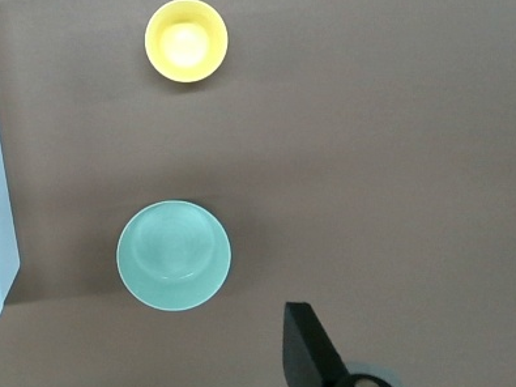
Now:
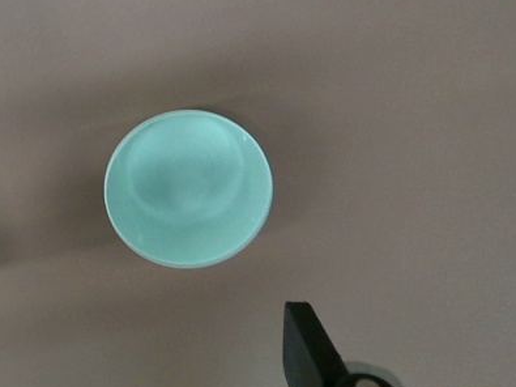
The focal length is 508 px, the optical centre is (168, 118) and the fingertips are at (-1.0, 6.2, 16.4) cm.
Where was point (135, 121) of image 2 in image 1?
[142, 205]
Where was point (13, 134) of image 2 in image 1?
[58, 205]
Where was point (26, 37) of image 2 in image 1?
[77, 141]
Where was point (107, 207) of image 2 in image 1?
[118, 264]
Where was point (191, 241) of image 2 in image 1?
[172, 294]
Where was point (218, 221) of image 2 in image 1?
[193, 282]
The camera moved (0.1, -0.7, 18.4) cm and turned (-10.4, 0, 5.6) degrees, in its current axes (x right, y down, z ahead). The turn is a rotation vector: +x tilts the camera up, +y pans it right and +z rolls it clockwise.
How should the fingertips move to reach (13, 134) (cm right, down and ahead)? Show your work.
Match in image 1: (58, 205)
Lens distortion: small
Without the rotation = (58, 205) rotated by (10.4, 0, -5.6) degrees = (64, 122)
Parallax in x = 64 - 13 = 51 px
Pixels from centre = 64 - 168 = -104 px
Depth = (focal length · move right - pixels from centre · move ahead) / parallax = (508 · 0.1 - (-104) · 18.4) / 51 = (50.8 - (-1913.6)) / 51 = 1964.4 / 51 = 38.5 cm
Right of the camera = (x - centre x) · depth / focal length = (13 - 168) · 38.5 / 508 = -11.7 cm
Down from the camera = (y - centre y) · depth / focal length = (134 - 118) · 38.5 / 508 = 1.2 cm
Offset = (right, down, depth) - fingertips = (-11.7, 1.2, 38.5) - (-1.0, 6.2, 16.4) = (-10.7, -5.0, 22.1) cm
Between the fingers? no
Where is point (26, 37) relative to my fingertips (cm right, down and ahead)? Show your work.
Match in image 1: (77, 141)
Lens distortion: small
Without the rotation = (77, 141) rotated by (10.4, 0, -5.6) degrees = (75, 57)
Parallax in x = 75 - 26 = 49 px
Pixels from centre = 75 - 168 = -93 px
Depth = (focal length · move right - pixels from centre · move ahead) / parallax = (508 · 0.1 - (-93) · 18.4) / 49 = (50.8 - (-1711.2)) / 49 = 1762 / 49 = 36.0 cm
Right of the camera = (x - centre x) · depth / focal length = (26 - 168) · 36.0 / 508 = -10.1 cm
Down from the camera = (y - centre y) · depth / focal length = (37 - 118) · 36.0 / 508 = -5.7 cm
Offset = (right, down, depth) - fingertips = (-10.1, -5.7, 36.0) - (-1.0, 6.2, 16.4) = (-9.1, -11.9, 19.6) cm
Between the fingers? no
